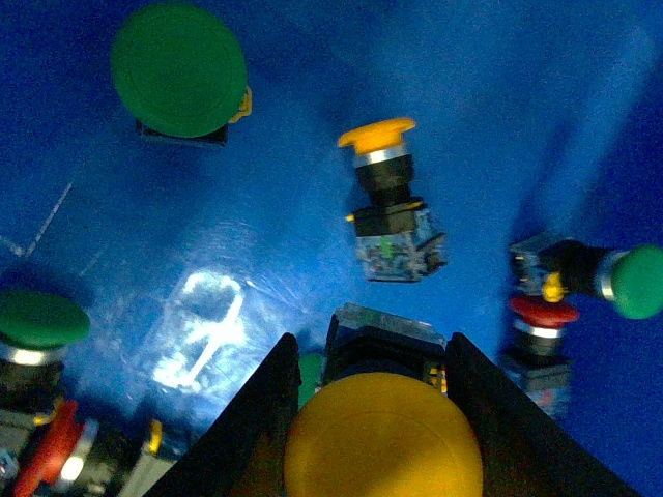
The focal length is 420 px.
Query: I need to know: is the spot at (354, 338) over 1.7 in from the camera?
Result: yes
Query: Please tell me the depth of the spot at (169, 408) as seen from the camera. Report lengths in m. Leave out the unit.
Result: 0.196
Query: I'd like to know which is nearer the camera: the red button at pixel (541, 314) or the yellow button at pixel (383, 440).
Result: yellow button
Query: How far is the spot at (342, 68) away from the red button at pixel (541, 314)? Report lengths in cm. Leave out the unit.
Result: 17.4
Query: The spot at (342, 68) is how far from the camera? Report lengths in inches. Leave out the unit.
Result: 8.2
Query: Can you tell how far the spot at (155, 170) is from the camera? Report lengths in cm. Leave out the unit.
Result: 18.2
